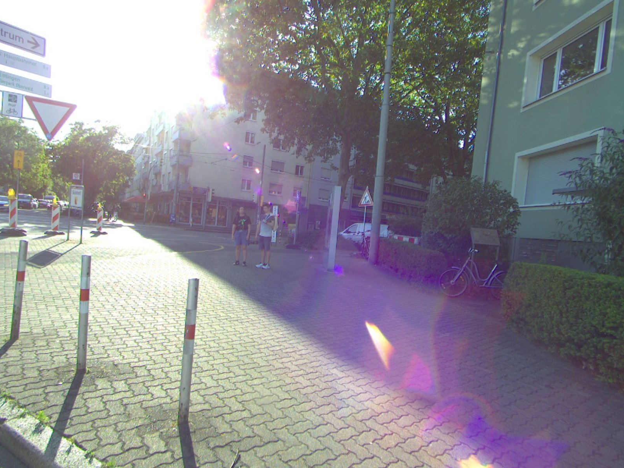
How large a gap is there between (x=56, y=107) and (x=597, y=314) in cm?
874

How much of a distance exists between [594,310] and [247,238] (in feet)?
26.3

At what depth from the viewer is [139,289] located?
6.53 m

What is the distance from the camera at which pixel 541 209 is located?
10645 mm

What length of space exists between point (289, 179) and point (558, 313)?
149ft

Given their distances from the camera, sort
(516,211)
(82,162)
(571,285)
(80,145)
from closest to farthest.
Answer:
1. (571,285)
2. (516,211)
3. (80,145)
4. (82,162)

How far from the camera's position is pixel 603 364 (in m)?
4.18

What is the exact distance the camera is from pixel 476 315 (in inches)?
280

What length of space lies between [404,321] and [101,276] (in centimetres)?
575

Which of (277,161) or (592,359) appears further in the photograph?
(277,161)

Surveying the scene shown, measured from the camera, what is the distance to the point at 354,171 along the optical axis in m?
24.0

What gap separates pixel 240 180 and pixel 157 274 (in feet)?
127

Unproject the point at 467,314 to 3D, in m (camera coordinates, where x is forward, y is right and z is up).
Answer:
(7.11, 2.83, -1.42)

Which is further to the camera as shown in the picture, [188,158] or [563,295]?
[188,158]

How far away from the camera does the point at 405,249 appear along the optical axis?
10.7m

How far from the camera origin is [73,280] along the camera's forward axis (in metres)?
6.76

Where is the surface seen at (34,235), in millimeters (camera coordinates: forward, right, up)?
(14578, -10790, -66)

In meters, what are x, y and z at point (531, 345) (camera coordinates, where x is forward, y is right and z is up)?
(5.33, 2.99, -1.46)

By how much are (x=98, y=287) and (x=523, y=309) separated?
6.72 metres

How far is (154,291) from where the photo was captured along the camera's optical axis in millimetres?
6560

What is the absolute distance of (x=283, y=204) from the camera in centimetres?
4898

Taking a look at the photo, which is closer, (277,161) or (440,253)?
(440,253)

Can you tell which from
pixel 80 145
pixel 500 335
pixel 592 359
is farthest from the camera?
pixel 80 145
